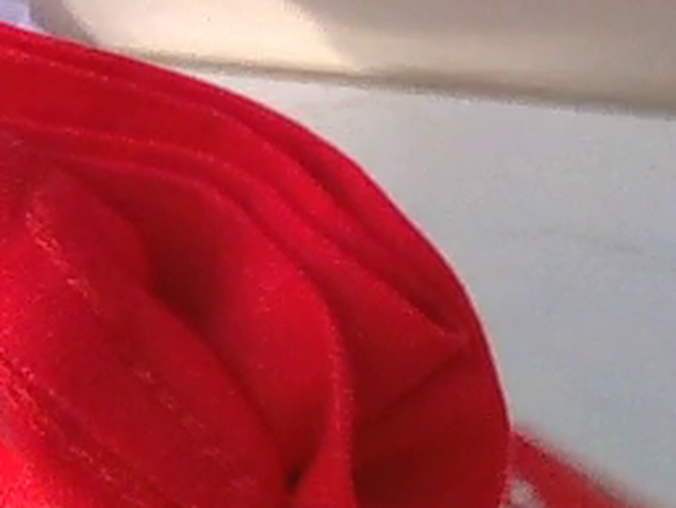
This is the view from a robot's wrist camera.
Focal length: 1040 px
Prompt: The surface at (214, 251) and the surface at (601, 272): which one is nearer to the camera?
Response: surface at (214, 251)

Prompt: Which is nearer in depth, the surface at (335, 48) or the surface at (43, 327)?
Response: surface at (43, 327)

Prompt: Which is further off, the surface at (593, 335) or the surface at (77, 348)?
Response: surface at (593, 335)

